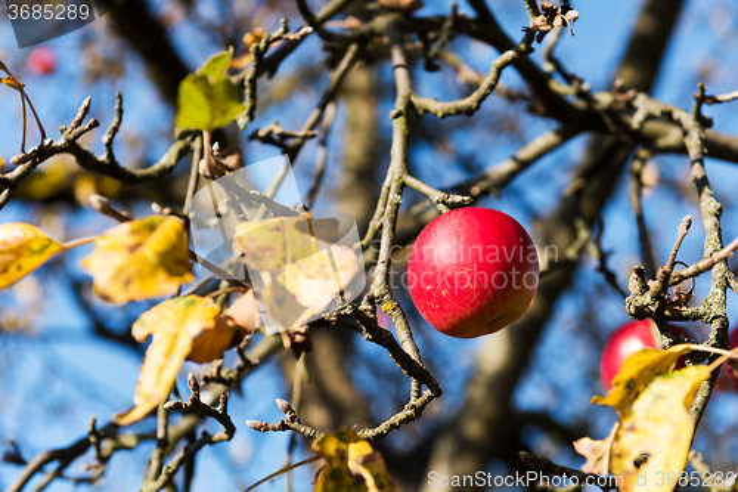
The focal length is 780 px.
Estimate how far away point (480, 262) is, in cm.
41.0
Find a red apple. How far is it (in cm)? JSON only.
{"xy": [473, 272], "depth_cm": 41.2}
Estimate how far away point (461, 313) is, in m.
0.42
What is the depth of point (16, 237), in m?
0.34
